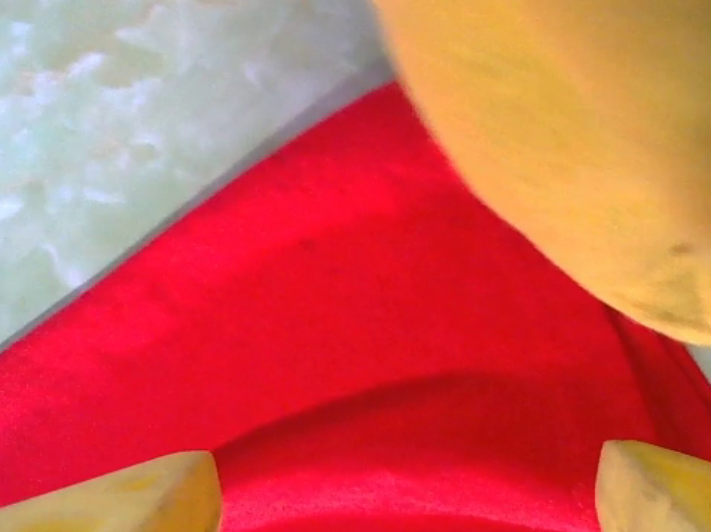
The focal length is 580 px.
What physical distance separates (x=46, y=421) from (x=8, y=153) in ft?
0.341

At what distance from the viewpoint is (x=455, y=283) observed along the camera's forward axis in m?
0.159

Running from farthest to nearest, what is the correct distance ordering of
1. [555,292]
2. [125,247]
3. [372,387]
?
[125,247] → [372,387] → [555,292]

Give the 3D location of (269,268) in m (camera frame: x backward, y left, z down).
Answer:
(-0.182, 0.026, 0.001)

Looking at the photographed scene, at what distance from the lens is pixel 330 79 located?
16.8 cm

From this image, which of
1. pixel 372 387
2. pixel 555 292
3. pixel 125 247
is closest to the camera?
pixel 555 292

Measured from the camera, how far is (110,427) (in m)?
0.220

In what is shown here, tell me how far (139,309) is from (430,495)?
0.115 meters

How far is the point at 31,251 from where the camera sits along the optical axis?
230 millimetres

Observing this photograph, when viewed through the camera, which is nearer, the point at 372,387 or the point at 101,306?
the point at 372,387

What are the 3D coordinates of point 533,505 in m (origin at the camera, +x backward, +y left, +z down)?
(-0.155, -0.048, 0.065)

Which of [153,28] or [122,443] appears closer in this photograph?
[153,28]

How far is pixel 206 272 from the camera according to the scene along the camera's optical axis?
192 mm

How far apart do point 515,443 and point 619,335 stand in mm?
41

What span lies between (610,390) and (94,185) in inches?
7.18

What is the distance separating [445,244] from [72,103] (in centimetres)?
14.5

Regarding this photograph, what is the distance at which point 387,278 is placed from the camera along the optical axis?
16.7cm

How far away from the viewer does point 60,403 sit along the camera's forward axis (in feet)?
0.750

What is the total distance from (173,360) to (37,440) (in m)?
0.080

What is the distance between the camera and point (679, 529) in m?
0.065

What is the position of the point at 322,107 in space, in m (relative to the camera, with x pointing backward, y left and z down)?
(-0.171, 0.010, -0.047)

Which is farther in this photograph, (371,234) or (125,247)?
(125,247)

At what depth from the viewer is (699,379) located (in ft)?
0.451
